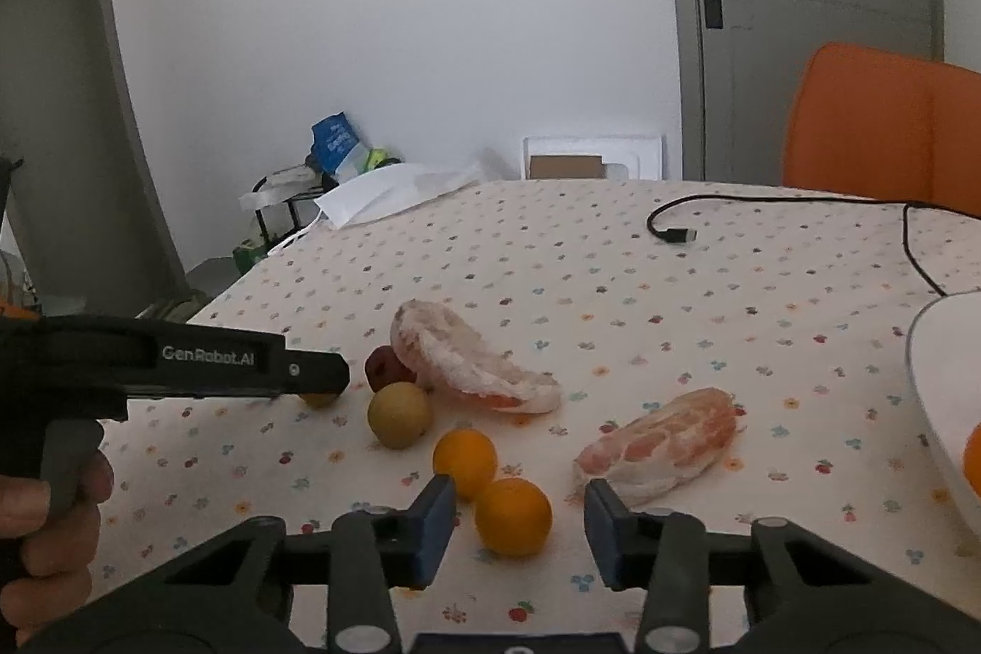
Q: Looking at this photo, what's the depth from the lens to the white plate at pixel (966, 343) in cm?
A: 17.7
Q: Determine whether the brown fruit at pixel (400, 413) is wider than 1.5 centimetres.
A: yes
